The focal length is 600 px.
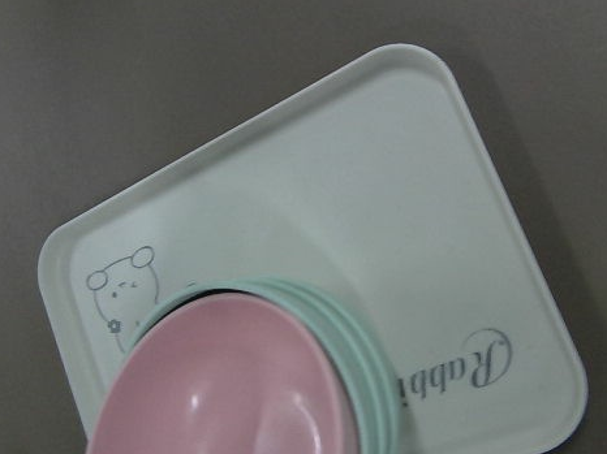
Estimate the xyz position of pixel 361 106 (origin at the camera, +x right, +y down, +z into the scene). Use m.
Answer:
(0.032, -0.068, 0.334)

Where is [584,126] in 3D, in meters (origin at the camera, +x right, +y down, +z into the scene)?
(0.138, -0.049, 0.286)

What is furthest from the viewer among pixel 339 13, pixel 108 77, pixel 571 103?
pixel 108 77

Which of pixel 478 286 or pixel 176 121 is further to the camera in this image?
pixel 176 121

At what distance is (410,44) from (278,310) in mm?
163

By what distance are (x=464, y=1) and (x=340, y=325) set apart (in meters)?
0.181

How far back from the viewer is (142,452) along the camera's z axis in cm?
30.1

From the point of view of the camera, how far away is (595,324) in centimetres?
28.7

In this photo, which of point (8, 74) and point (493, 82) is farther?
point (8, 74)

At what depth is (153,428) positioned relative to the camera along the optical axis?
0.999 feet

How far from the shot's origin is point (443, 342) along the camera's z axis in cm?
31.8

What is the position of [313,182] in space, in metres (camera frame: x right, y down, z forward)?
(0.006, -0.026, 0.347)

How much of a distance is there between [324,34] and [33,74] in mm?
227

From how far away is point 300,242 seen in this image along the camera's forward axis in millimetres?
352

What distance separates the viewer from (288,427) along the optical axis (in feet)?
1.029

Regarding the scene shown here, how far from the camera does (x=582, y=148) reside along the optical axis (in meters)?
0.286

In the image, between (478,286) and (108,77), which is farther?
(108,77)

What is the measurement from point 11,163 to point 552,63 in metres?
0.374

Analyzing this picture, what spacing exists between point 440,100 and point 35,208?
29.8 centimetres

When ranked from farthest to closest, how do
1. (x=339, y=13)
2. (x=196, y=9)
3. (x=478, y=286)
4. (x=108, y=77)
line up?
(x=108, y=77) → (x=196, y=9) → (x=339, y=13) → (x=478, y=286)

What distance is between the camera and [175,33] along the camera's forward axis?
0.387 metres

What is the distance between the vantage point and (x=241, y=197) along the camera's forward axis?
0.368 metres

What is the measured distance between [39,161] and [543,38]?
344 mm
